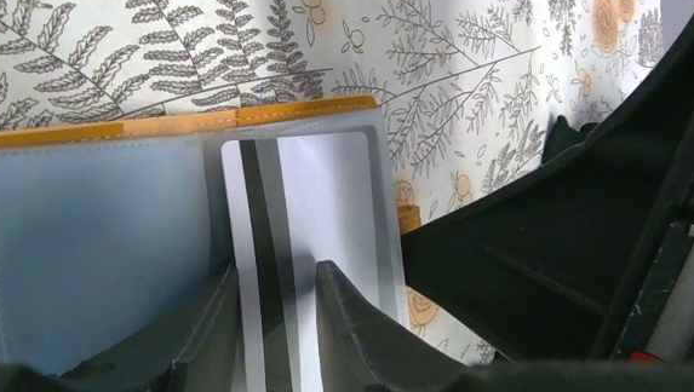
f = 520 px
Q: What depth does the camera see the spot at pixel column 598, row 346 at?
A) 6.0 cm
B) 12.6 cm
C) 8.7 cm
A: B
Q: Distance from the spot at pixel column 152, row 76 to the spot at pixel column 47, row 148?
A) 4.2 cm
B) 2.2 cm
A: A
Q: Which one's nearer, the spot at pixel column 152, row 76 or the spot at pixel column 391, row 63?
A) the spot at pixel column 152, row 76
B) the spot at pixel column 391, row 63
A: A
Q: Camera-to-spot at pixel column 57, row 297 range?
A) 5.5 cm
B) 9.9 cm
C) 3.0 cm
A: B
Q: distance between the spot at pixel column 175, row 69 and the spot at pixel column 57, row 297?
A) 10.6 cm
B) 4.4 cm
C) 6.9 cm
A: C
Q: Estimate depth: the spot at pixel column 175, row 69.
A) 2.6 cm
B) 7.9 cm
C) 4.5 cm
D) 13.8 cm
A: D
